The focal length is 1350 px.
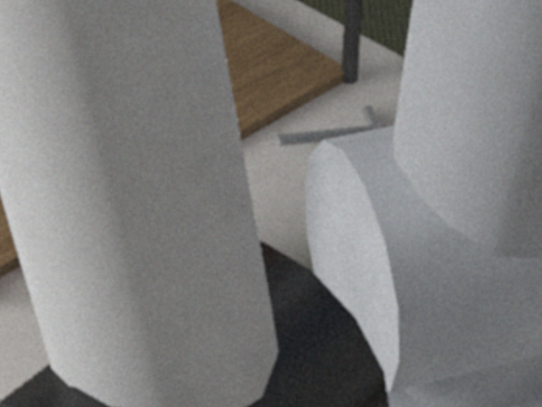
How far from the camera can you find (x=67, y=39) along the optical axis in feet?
1.023

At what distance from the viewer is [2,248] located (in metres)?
0.715

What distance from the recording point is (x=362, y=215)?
21.34 inches

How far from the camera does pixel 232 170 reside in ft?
1.173

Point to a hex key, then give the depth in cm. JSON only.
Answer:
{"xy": [329, 133], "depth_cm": 79.7}

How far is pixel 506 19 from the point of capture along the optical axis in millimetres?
453

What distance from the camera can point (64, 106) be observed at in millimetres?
322

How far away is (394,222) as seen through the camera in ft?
1.726

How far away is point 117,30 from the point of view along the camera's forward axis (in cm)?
31.4
